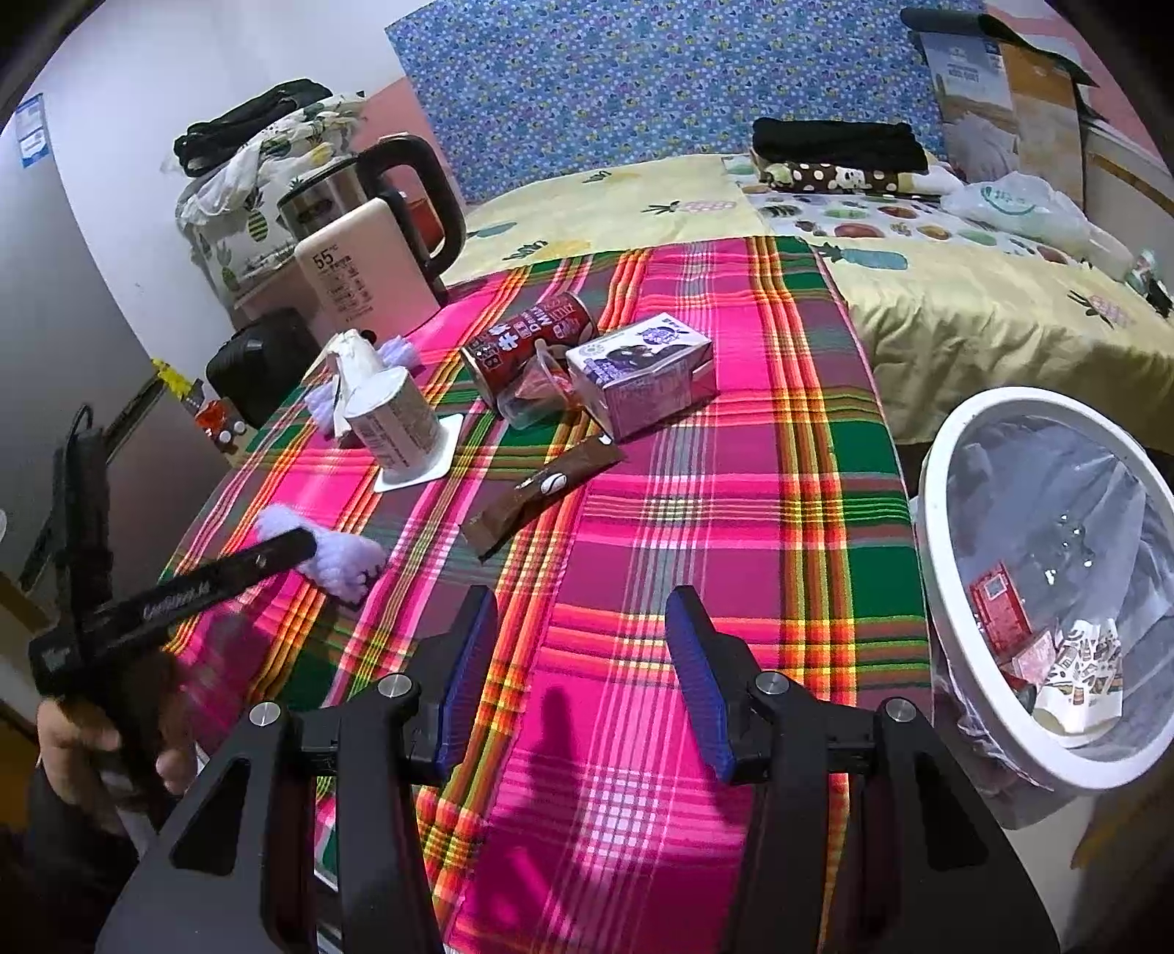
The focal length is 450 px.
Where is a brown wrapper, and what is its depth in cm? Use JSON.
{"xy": [593, 455], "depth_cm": 23.9}
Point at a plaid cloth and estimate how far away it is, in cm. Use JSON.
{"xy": [585, 826], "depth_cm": 12.5}
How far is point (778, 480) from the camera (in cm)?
20.1
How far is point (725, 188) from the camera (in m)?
0.850
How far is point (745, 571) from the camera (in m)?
0.176
